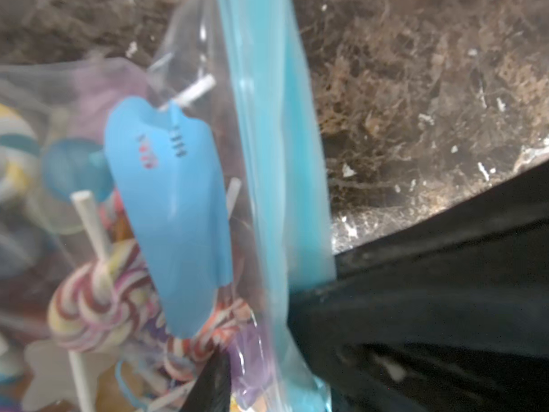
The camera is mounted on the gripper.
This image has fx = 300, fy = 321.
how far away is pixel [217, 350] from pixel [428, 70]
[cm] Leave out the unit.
12.1
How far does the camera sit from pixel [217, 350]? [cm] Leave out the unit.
9.2
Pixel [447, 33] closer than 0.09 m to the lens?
no
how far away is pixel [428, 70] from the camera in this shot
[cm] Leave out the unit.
11.6
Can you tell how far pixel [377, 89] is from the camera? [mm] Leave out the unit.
111
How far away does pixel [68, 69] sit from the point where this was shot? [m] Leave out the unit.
0.082
